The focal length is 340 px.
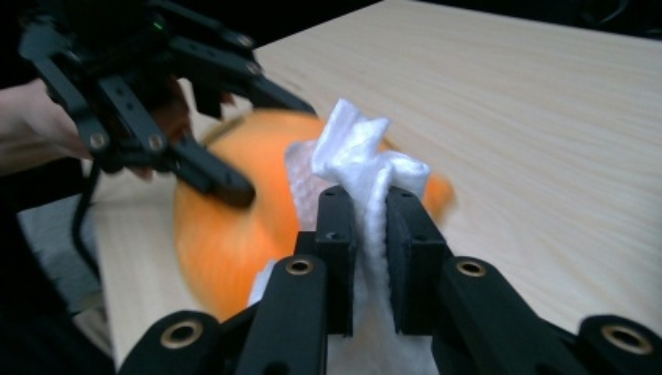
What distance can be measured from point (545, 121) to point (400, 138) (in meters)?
0.13

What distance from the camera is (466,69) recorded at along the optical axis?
40.6 centimetres

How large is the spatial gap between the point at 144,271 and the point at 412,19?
540 millimetres

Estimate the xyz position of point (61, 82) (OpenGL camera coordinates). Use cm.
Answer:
(-12.6, 4.9, -15.8)

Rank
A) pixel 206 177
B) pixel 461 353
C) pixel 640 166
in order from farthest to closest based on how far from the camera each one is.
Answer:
pixel 640 166
pixel 206 177
pixel 461 353

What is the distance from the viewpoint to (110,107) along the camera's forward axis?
16.5 centimetres

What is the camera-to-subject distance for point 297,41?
577 mm

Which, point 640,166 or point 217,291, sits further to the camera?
point 640,166

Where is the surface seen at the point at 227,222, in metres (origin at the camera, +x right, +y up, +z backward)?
(-0.044, -0.015, -0.144)

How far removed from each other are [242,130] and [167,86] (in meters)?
0.07

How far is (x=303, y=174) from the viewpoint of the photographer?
0.422 feet

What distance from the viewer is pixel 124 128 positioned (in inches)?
6.46

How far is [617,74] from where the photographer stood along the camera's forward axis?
1.140 ft

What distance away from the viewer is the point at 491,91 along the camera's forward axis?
36.2 centimetres

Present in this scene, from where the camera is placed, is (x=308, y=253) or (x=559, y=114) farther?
(x=559, y=114)

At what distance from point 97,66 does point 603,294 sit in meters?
0.29

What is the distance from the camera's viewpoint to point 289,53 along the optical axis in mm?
537

